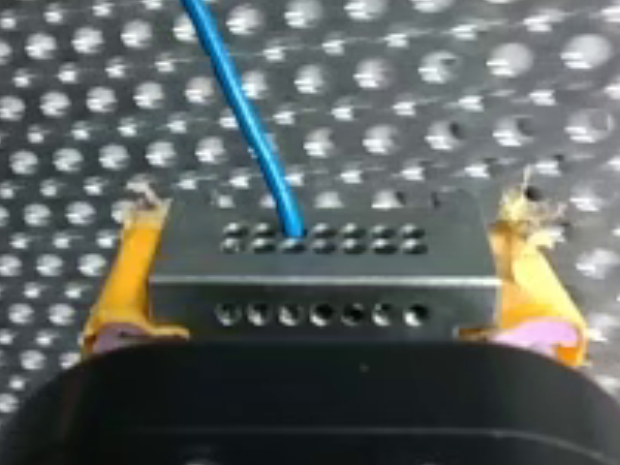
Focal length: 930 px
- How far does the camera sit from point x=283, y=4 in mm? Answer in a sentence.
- Looking through the camera, point x=283, y=4 is about 277 millimetres away.
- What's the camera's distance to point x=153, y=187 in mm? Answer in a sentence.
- From where the picture was taken, point x=153, y=187 is about 320 millimetres away.
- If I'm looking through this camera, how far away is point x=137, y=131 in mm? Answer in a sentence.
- The depth of point x=137, y=131 is 316 millimetres.
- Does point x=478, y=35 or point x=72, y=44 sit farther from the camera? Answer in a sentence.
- Checking point x=478, y=35 against point x=72, y=44, the farther from the camera turns out to be point x=72, y=44.
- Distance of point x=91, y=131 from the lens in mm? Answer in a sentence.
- The range from the camera to point x=91, y=131 is 324 millimetres.
